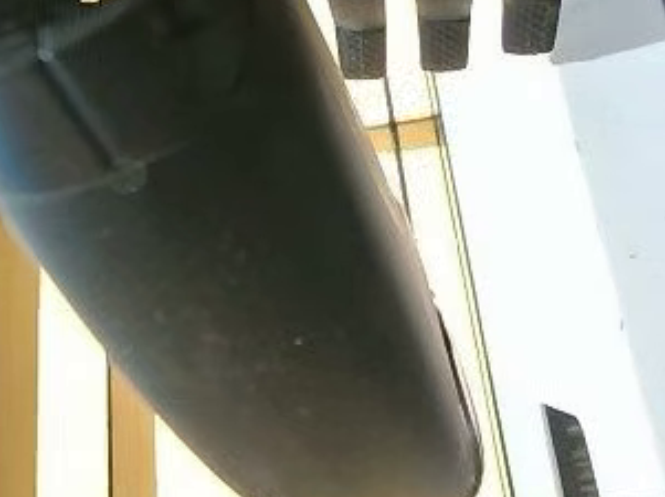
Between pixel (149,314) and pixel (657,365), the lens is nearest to pixel (149,314).
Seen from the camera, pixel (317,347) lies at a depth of seventy-two millimetres.
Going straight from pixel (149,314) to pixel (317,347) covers seventeen millimetres.
